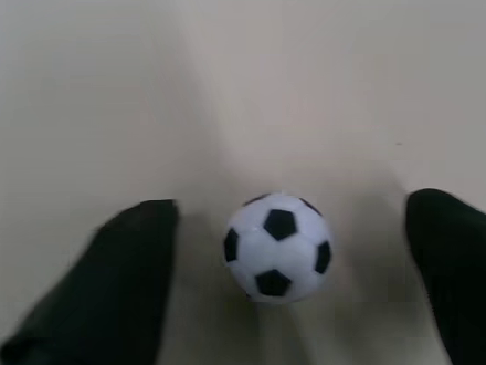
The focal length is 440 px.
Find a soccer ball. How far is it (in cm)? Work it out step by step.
Location: (277, 246)
Endpoints: (277, 193), (277, 303)
Size in the image = 303 − 193 = 110 px
Actual size ≈ 2.1 cm
Distance = focal length × actual size ÷ size in the image = 440 × 2.1 ÷ 110 = 8.4 cm
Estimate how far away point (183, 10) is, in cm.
13.8
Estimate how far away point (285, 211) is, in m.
0.085
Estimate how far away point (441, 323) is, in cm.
7.9
